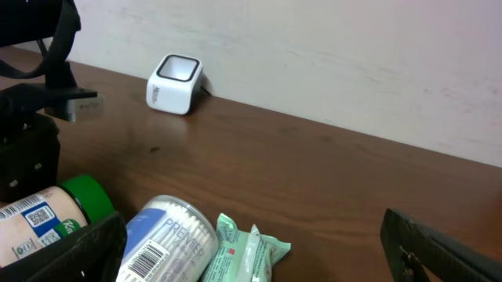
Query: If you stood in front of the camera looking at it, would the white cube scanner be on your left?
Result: no
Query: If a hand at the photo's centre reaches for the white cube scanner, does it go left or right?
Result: left
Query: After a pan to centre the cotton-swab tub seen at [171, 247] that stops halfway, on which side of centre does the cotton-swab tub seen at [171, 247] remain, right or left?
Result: left
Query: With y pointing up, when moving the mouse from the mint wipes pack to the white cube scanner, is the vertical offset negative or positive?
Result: positive
